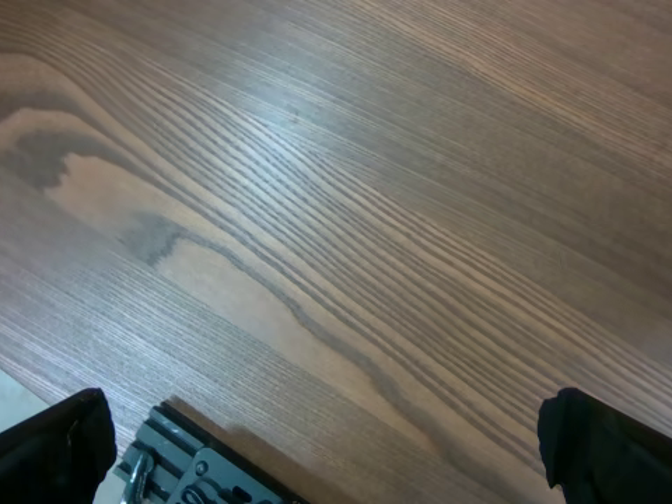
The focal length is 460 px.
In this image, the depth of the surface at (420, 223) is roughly 35.8 cm.
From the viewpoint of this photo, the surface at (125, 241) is 38.2 cm away.
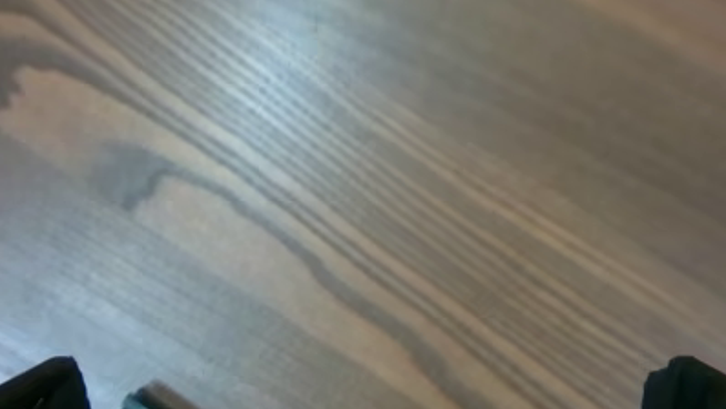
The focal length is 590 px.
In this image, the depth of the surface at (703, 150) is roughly 35.9 cm.
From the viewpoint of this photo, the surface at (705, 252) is 35.2 cm away.
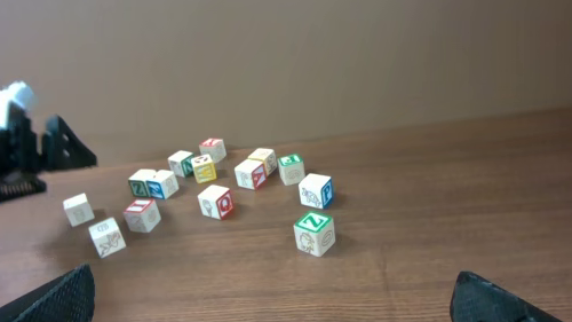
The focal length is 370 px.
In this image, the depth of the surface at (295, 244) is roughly 40.0 cm.
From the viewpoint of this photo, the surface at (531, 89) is 59.2 cm away.
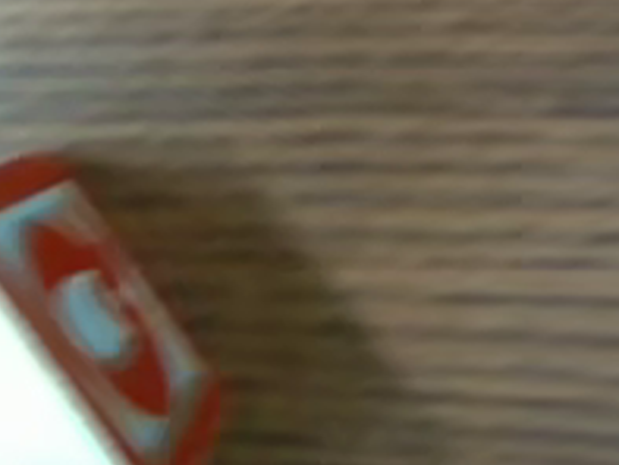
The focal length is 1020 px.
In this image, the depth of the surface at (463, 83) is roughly 9.3 cm.
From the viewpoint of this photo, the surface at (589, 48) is 9.2 cm away.
